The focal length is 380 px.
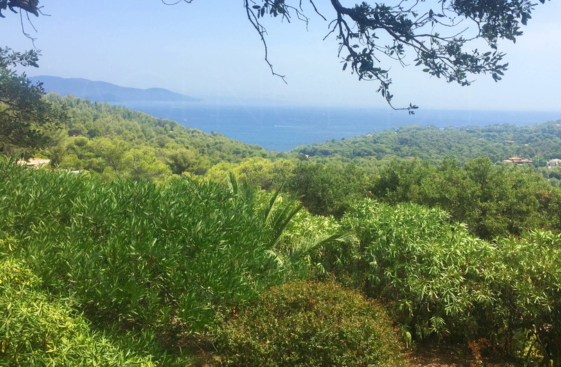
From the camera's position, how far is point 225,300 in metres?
4.05

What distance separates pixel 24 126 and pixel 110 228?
3.17 metres

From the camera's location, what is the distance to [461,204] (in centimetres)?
1174

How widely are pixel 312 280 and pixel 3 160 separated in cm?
436

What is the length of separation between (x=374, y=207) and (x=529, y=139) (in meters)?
71.4

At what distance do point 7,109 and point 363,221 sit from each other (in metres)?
6.27

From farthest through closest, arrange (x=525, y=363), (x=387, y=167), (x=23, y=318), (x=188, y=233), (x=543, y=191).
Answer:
1. (x=387, y=167)
2. (x=543, y=191)
3. (x=525, y=363)
4. (x=188, y=233)
5. (x=23, y=318)

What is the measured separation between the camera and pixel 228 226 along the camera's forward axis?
14.9 feet

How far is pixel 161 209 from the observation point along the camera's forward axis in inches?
169

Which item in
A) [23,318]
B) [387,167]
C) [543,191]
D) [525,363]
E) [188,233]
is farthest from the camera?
[387,167]

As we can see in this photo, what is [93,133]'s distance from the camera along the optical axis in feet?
173

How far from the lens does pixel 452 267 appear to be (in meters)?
5.42

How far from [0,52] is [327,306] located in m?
6.79

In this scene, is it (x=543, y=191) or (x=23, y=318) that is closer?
(x=23, y=318)

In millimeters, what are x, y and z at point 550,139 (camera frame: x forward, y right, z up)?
(63055, 44823, 7350)

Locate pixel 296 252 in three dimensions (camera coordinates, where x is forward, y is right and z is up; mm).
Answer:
(5809, 240, -1074)

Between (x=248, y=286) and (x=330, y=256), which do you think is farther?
(x=330, y=256)

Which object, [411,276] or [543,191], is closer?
[411,276]

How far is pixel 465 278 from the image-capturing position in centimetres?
558

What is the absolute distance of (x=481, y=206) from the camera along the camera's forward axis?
11.6 metres

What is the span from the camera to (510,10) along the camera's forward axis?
3.08 m

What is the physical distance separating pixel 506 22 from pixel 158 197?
3.94 m

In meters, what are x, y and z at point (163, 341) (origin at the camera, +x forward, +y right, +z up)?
(4.38, -1.38, -1.86)
